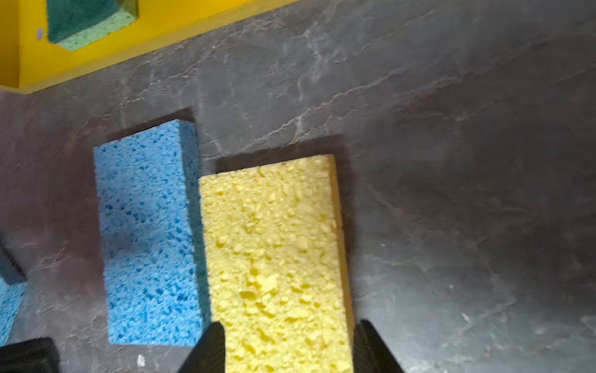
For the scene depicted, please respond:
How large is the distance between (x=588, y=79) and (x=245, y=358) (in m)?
0.19

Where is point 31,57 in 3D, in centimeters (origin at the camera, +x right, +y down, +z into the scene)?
(-21.8, -9.9, 24.0)

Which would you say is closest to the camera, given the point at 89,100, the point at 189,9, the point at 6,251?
the point at 189,9

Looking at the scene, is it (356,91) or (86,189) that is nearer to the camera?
(356,91)

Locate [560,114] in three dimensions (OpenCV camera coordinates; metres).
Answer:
(0.103, -0.027, 0.128)

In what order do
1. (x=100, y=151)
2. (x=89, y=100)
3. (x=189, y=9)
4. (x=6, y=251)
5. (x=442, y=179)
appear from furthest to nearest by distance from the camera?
(x=6, y=251) → (x=89, y=100) → (x=100, y=151) → (x=189, y=9) → (x=442, y=179)

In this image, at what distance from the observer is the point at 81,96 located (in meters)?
0.23

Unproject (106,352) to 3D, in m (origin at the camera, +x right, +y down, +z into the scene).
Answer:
(-0.135, 0.108, 0.224)

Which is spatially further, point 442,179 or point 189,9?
point 189,9

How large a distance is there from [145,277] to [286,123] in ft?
0.40

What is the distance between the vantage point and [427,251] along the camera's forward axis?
147 millimetres

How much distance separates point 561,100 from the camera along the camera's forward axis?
12.7cm

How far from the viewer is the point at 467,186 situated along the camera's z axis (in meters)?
0.14

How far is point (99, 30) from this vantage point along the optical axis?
0.20m

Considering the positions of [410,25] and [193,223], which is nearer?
[410,25]

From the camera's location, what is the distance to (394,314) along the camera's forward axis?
154mm

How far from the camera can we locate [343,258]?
0.15m

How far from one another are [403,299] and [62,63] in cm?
27.5

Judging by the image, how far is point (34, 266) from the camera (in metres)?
0.26

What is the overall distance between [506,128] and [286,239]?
4.20 inches

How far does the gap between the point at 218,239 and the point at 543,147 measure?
0.15 metres

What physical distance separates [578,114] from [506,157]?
1.10 inches

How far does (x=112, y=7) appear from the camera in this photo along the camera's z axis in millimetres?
179
